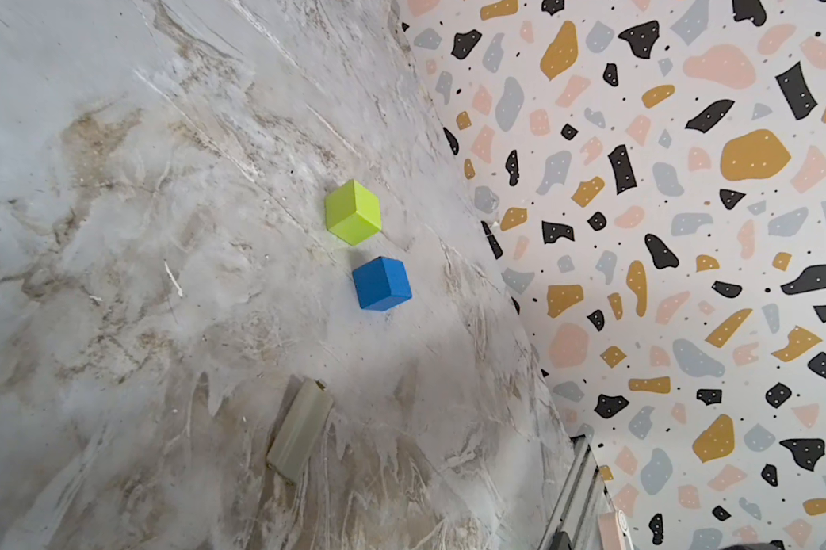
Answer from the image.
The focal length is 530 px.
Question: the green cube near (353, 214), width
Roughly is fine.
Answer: approximately 4 centimeters

